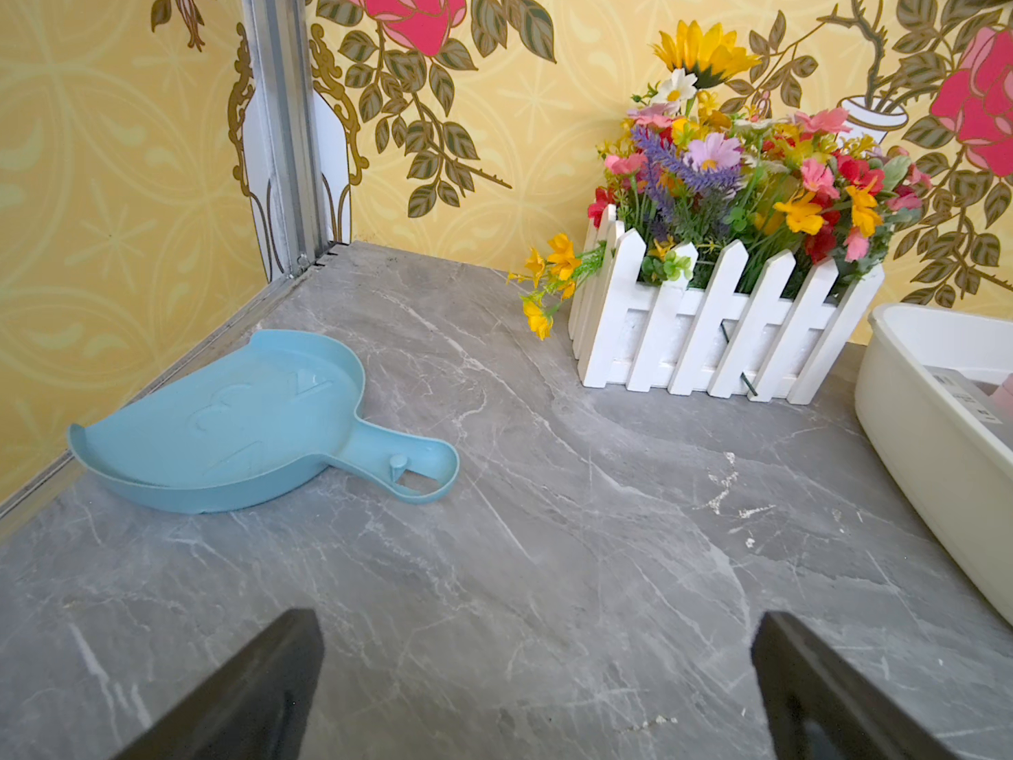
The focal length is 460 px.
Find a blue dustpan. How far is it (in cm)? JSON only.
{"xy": [211, 446], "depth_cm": 26.2}
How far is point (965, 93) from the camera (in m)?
0.411
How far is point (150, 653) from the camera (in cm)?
18.3
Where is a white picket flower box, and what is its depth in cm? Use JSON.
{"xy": [646, 334], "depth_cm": 34.0}
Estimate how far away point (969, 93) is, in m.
0.411
